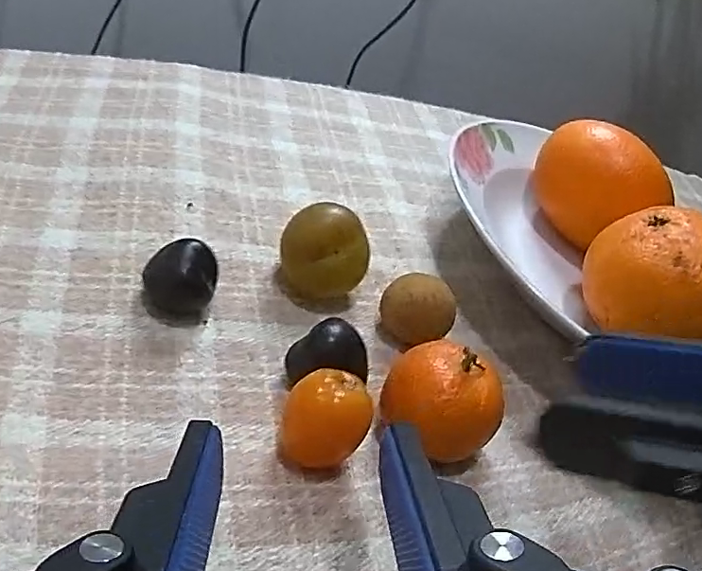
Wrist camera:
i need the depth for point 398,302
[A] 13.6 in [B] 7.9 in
B
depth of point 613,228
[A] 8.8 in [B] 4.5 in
A
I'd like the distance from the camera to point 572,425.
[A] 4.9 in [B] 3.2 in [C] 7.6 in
A
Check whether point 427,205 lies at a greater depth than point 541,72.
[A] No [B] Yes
A
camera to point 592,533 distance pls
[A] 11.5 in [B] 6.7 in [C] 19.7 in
B
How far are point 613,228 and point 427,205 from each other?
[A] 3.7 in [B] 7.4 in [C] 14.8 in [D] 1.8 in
A
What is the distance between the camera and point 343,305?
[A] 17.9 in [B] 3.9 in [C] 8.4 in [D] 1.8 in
C
